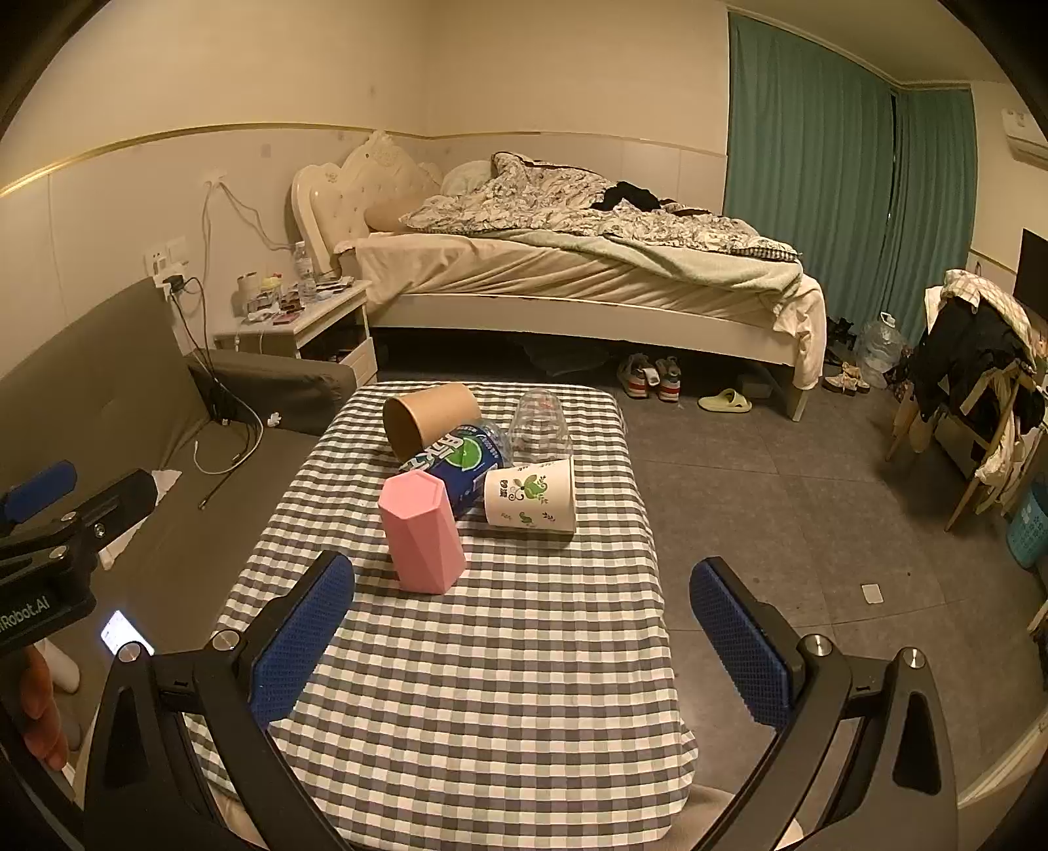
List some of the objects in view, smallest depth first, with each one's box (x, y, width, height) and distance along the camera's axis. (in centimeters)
pink hexagonal vase: [378, 470, 88, 124], 29.5 cm
white paper cup: [483, 458, 93, 74], 34.6 cm
blue plastic bottle: [400, 421, 112, 97], 37.4 cm
clear plastic cup: [509, 389, 64, 76], 45.6 cm
brown paper cup: [383, 382, 98, 80], 46.2 cm
bed: [291, 133, 534, 288], 127.1 cm
white nightstand: [213, 281, 164, 105], 132.2 cm
green slipper: [698, 388, 54, 25], 151.8 cm
sneaker: [655, 356, 26, 47], 152.1 cm
sneaker: [618, 353, 42, 46], 154.8 cm
sneaker: [822, 372, 35, 23], 167.8 cm

